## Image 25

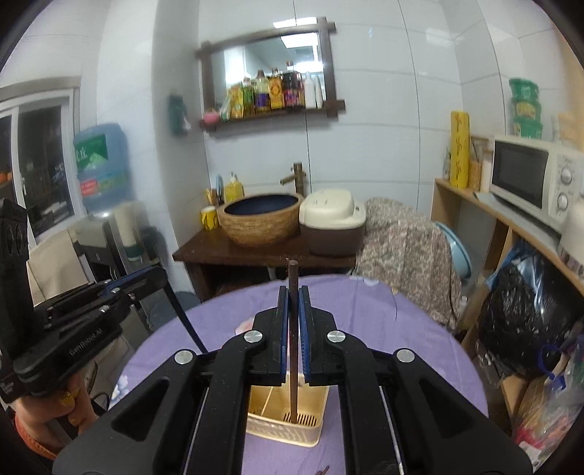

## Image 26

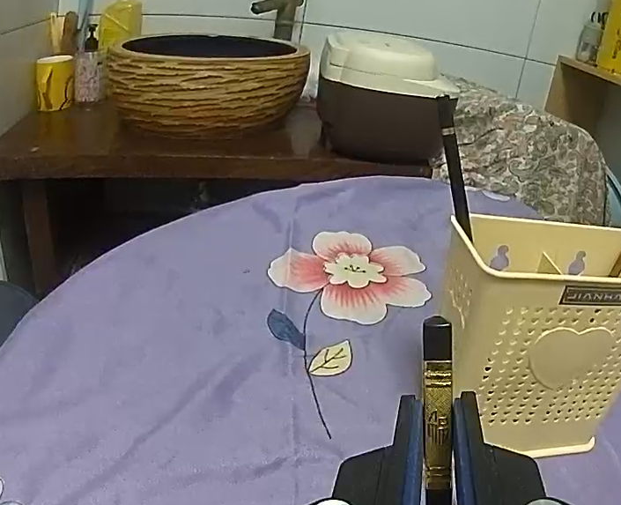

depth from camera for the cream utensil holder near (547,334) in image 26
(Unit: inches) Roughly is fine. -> Roughly 11 in
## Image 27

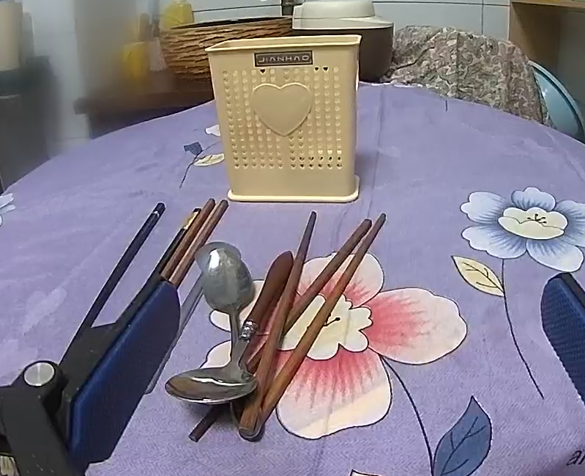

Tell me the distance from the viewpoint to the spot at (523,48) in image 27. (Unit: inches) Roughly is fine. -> Roughly 49 in
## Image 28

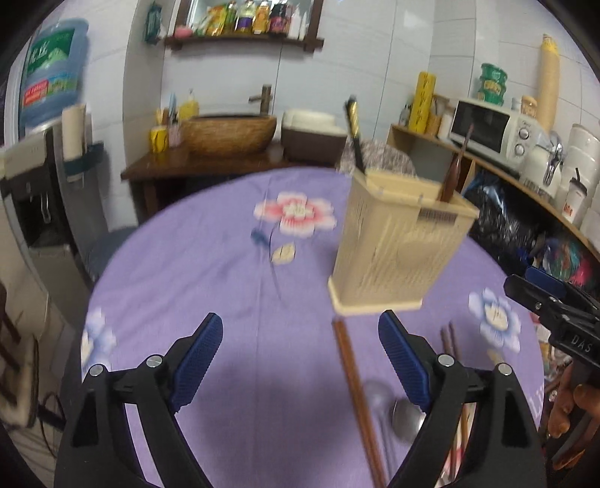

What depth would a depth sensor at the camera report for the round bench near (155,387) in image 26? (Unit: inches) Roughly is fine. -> Roughly 15 in
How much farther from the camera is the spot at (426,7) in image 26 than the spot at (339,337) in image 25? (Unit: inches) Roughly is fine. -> 44 in
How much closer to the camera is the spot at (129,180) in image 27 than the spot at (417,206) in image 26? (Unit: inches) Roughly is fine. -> 6 in
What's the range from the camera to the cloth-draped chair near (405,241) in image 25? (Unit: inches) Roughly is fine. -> Roughly 27 in
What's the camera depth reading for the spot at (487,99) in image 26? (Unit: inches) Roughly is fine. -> Roughly 39 in
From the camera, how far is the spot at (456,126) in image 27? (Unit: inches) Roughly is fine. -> Roughly 23 in
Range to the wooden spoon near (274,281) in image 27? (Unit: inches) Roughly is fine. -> Roughly 12 in
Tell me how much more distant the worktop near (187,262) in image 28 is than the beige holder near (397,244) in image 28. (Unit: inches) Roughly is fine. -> Roughly 3 in
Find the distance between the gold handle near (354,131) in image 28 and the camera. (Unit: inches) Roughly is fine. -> Roughly 8 in
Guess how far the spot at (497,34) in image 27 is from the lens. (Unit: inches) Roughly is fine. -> Roughly 50 in
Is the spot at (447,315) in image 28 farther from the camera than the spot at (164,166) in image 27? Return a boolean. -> False
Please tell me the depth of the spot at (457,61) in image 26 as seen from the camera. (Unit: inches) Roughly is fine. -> Roughly 50 in
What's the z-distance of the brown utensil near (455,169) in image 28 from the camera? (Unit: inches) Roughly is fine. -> Roughly 9 in
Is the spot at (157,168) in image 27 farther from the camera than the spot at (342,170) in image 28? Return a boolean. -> False
